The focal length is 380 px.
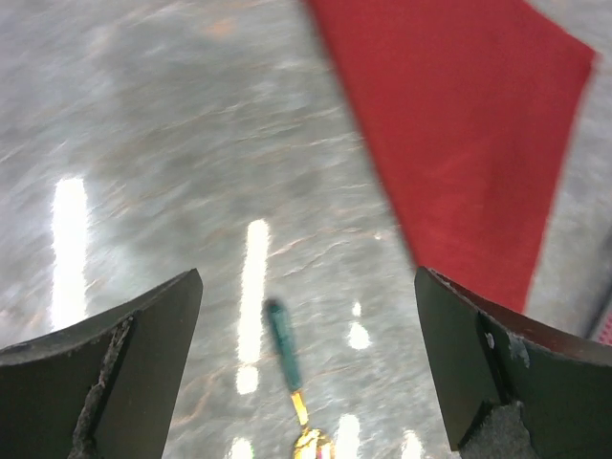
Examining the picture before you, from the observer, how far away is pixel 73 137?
23.7cm

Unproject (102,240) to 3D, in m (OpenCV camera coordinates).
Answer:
(-0.143, 0.007, 0.254)

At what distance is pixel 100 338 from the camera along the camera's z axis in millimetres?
81

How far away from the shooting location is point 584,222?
0.507 metres

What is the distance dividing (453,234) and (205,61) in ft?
0.942

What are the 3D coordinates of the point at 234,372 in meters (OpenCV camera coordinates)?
(-0.064, 0.119, 0.313)

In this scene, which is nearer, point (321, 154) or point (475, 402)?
point (475, 402)

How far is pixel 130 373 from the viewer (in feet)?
0.298

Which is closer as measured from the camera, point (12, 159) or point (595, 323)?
point (12, 159)

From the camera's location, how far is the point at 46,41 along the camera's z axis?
22.3 centimetres

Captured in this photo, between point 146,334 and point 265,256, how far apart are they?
0.687 ft

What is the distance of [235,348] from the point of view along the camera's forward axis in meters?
0.310

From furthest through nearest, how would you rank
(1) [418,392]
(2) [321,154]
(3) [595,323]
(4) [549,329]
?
1. (3) [595,323]
2. (1) [418,392]
3. (2) [321,154]
4. (4) [549,329]

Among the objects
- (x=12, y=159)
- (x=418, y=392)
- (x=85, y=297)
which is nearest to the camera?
(x=12, y=159)

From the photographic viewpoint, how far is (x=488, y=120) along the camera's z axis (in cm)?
39.2

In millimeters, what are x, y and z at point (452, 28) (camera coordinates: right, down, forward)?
(134, -193, 352)

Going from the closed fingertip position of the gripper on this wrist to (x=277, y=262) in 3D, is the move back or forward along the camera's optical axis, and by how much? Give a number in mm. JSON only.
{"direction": "forward", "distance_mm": 165}

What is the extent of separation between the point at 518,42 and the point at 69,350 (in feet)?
1.555

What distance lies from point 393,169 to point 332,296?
0.129 metres

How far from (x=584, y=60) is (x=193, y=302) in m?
0.536

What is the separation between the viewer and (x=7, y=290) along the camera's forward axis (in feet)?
0.771

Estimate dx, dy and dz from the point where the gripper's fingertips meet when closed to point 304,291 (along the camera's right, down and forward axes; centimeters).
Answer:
(-0.4, 3.4, 18.1)

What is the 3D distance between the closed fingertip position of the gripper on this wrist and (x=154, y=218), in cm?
16.3

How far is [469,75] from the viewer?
14.62 inches

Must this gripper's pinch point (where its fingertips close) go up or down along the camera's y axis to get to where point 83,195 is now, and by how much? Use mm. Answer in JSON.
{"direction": "up", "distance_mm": 42}

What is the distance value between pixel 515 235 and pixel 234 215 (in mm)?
336

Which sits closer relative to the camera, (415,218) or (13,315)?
(13,315)
